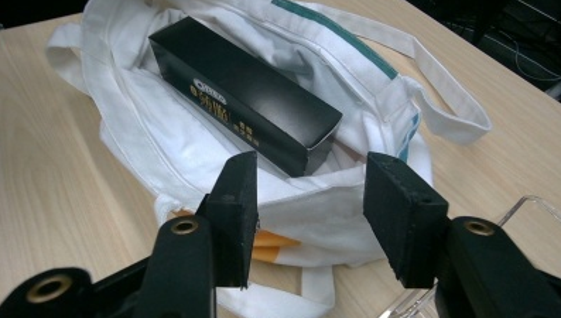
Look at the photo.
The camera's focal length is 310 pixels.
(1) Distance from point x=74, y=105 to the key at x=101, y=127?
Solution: I can't find the key in this picture.
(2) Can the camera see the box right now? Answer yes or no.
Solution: Yes
